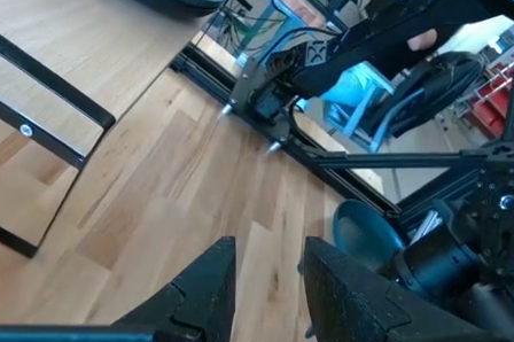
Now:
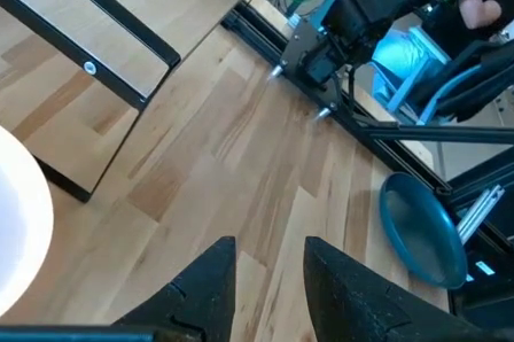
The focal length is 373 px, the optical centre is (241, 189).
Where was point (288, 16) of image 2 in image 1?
[237, 55]
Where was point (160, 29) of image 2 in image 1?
[98, 86]
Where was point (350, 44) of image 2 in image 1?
[293, 82]
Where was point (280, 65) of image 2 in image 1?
[229, 104]
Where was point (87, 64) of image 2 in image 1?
[23, 127]
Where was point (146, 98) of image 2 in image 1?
[84, 156]
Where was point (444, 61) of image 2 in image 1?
[390, 89]
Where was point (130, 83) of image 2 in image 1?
[67, 142]
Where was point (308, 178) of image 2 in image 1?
[261, 212]
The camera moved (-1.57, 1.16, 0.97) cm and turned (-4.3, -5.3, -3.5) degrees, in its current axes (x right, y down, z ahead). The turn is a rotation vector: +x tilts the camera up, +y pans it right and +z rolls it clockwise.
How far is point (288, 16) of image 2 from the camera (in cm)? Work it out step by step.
In image 1: (237, 55)
Lens distortion: small
Without the rotation = (237, 55) rotated by (4.3, 5.3, 3.5) degrees = (281, 23)
Parallax in x = 281 − 288 = -7 px, too small to triangulate
Depth ≈ 73.1 cm
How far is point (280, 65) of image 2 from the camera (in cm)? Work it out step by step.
In image 1: (229, 104)
Lens distortion: small
Without the rotation = (229, 104) rotated by (4.3, 5.3, 3.5) degrees = (270, 74)
Parallax in x = 270 − 280 = -10 px
Pixels from centre = 270 − 241 = 29 px
Depth = (focal length × move right − pixels from centre × move ahead) / parallax = (373 × (-1.57) − 29 × 0.97) / (-10) = (-585.61 − 28.13) / (-10) = -613.74 / (-10) = 61.4 cm
